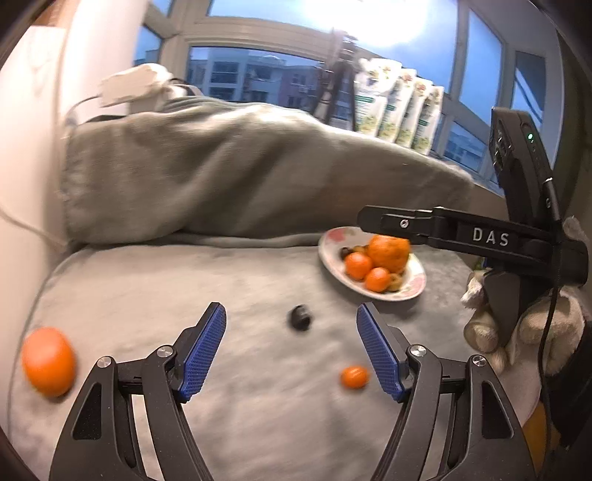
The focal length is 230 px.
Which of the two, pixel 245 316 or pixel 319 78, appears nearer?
pixel 245 316

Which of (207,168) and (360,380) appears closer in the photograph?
(360,380)

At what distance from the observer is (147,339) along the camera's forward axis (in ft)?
0.621

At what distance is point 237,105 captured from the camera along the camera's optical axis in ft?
0.913

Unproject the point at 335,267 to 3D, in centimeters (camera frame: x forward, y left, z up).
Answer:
(32.1, -6.2, -3.1)

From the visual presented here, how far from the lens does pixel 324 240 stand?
13.81 inches

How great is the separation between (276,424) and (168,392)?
0.148 meters

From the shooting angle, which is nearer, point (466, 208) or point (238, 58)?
point (466, 208)

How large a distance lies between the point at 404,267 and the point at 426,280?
0.083 m

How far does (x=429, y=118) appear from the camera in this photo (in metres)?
0.476

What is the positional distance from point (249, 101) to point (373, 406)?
109.8 centimetres

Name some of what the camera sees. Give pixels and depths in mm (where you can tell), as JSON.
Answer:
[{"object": "heaped grey blanket", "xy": [240, 167], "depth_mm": 285}, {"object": "dark fruit", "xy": [300, 317], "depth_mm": 240}, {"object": "bigger orange", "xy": [48, 361]}, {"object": "flowered plate", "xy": [415, 287], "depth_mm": 300}]

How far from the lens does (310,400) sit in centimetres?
17.5

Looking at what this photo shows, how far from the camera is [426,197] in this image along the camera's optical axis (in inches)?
15.97

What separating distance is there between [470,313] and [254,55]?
116.0cm

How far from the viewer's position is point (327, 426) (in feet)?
0.503

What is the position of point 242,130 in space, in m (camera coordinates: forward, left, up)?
(0.265, 0.064, 0.150)

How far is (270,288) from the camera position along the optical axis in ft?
0.955
